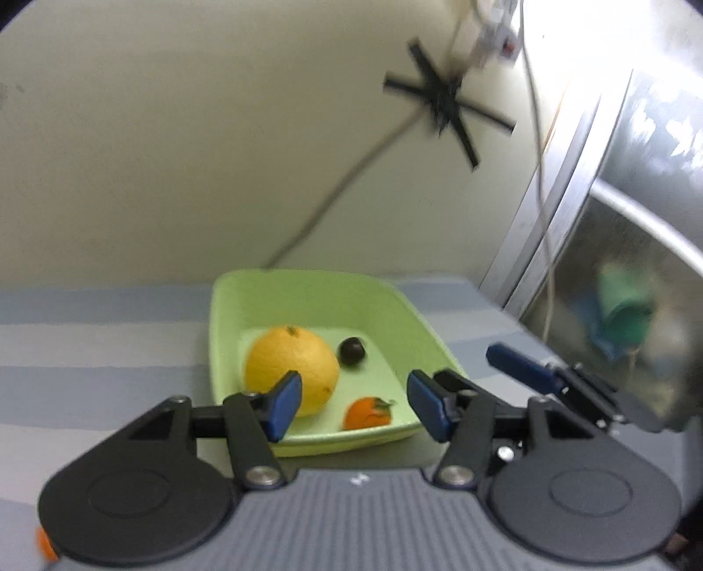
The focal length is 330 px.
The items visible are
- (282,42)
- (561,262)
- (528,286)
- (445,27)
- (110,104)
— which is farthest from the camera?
(528,286)

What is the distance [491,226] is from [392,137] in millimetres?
261

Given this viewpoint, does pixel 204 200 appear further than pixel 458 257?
No

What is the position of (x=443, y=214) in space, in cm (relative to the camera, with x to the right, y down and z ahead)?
(12.1, -12.6, 44.6)

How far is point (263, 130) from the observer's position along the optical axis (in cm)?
27.4

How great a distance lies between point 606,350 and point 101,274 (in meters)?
0.733

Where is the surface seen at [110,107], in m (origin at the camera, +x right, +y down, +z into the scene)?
(-0.217, -0.171, 0.185)

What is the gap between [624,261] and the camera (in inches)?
15.80

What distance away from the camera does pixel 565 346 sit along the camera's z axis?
51.9 centimetres

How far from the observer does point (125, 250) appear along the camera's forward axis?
0.271 meters

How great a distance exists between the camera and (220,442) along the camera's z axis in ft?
0.621

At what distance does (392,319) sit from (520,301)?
378 mm

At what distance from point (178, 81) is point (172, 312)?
21.9 cm

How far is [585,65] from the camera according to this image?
13.71 inches

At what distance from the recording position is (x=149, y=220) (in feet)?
0.885

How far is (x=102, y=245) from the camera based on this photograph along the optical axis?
25.4 centimetres

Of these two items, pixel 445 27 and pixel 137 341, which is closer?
pixel 137 341

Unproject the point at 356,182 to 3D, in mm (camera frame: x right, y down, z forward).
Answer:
(-2, -137, 356)

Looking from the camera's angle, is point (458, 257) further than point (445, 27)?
Yes

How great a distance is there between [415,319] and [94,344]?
0.289 m

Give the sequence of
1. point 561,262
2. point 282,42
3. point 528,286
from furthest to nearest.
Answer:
point 528,286 → point 561,262 → point 282,42

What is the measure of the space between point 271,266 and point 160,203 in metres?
0.151

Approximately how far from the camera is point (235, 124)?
25.8 cm
